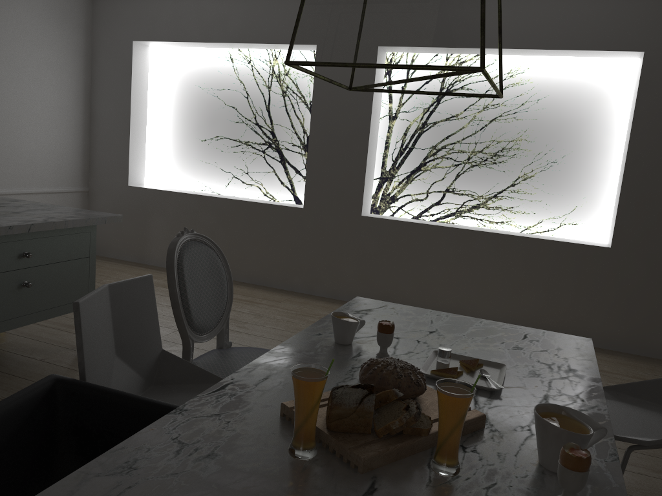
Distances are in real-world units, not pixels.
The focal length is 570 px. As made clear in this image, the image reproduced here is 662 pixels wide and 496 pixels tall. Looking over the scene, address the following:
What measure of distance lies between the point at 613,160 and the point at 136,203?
3.94 metres

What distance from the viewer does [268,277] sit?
4.78 m

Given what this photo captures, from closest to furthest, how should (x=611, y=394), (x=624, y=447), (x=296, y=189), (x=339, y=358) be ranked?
(x=339, y=358) → (x=611, y=394) → (x=624, y=447) → (x=296, y=189)

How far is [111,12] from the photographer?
503 centimetres

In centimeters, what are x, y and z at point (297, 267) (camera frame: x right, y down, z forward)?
(-28, 16, 467)

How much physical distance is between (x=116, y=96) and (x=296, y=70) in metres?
1.65

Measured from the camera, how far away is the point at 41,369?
8.98 ft

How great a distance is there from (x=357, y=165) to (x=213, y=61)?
1.83 meters

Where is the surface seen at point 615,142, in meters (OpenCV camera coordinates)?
(2.03, -0.76, 4.10)

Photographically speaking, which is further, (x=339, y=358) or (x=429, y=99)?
(x=429, y=99)

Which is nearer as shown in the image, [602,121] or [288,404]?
[288,404]

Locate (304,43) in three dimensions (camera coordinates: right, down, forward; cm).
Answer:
(-4, -31, 88)

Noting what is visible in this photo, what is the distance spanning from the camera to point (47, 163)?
4.88 metres

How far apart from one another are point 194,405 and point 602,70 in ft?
13.0

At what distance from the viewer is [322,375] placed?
1040 millimetres

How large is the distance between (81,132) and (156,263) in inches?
53.7

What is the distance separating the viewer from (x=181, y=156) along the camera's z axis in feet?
17.8

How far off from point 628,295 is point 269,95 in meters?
3.24

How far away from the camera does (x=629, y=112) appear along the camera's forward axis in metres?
4.04

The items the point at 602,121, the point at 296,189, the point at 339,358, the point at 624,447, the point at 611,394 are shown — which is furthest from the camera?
the point at 296,189

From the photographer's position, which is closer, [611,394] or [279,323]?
[611,394]

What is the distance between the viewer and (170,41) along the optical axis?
4849 millimetres

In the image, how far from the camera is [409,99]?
4587 mm
